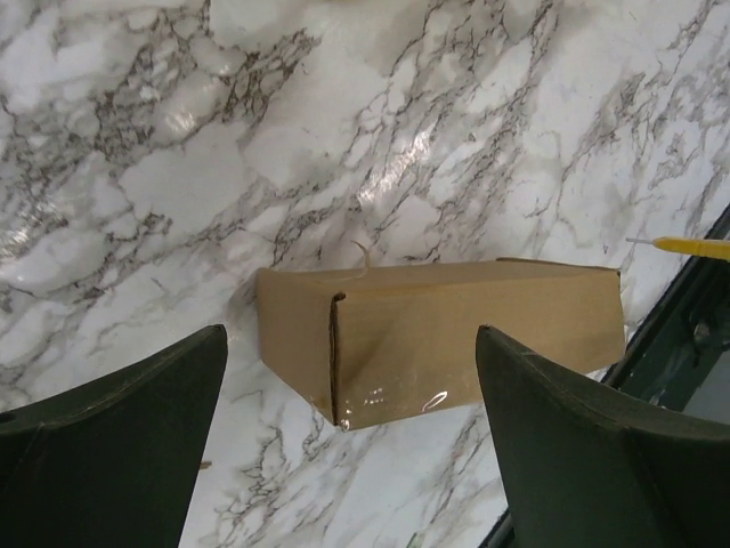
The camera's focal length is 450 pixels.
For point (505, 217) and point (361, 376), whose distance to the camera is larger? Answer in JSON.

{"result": "point (505, 217)"}

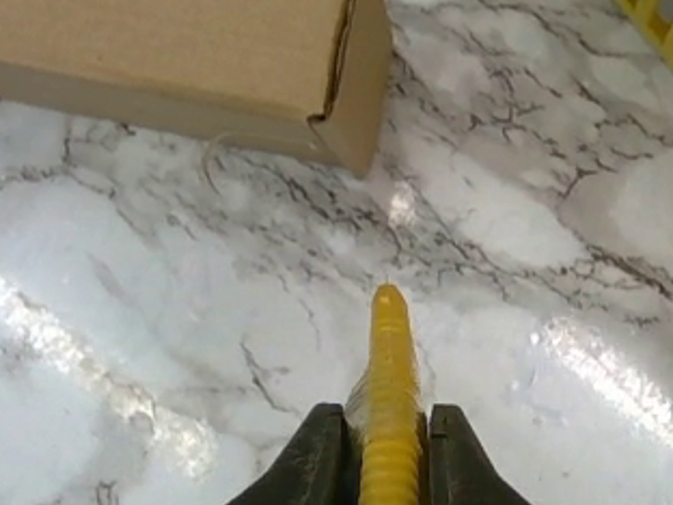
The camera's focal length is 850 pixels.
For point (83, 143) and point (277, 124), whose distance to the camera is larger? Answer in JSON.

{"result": "point (83, 143)"}

